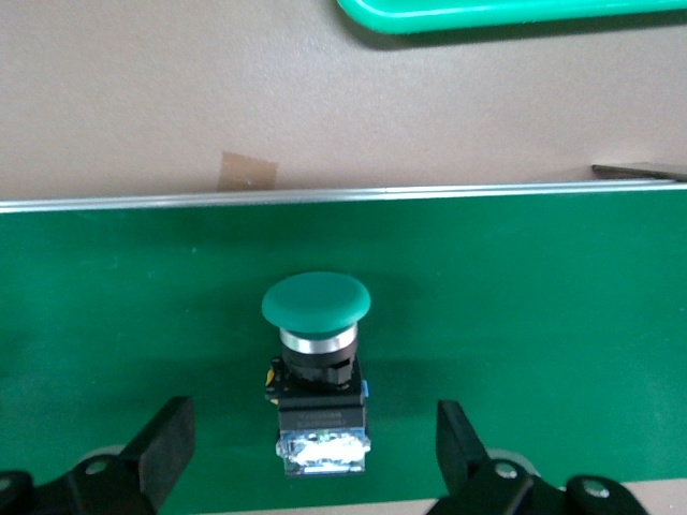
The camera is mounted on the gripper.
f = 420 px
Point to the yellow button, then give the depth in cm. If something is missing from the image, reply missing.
missing
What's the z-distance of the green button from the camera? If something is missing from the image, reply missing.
Looks like 14.5 centimetres.
